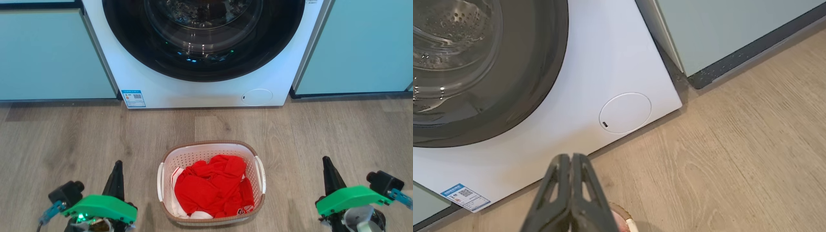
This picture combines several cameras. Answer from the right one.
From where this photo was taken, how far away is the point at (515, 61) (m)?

Around 0.479 m

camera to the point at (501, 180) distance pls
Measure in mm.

Around 690 mm

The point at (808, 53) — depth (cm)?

Around 67.1 cm

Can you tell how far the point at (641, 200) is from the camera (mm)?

Around 613 mm

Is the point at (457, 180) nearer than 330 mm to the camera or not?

Nope

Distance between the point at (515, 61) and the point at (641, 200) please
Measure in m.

Around 0.362 m

